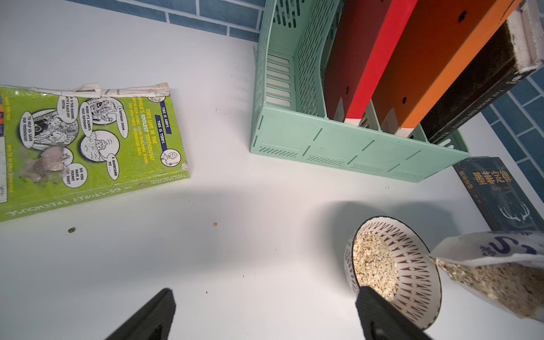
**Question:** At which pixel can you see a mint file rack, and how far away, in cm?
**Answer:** [338, 147], 27.5 cm

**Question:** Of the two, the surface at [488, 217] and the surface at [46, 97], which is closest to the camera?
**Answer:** The surface at [46, 97].

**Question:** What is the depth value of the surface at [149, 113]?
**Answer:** Roughly 24.3 cm.

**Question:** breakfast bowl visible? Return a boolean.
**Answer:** True

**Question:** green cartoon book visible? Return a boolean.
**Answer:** True

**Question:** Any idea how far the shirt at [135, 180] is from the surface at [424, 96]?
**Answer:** No shirt visible.

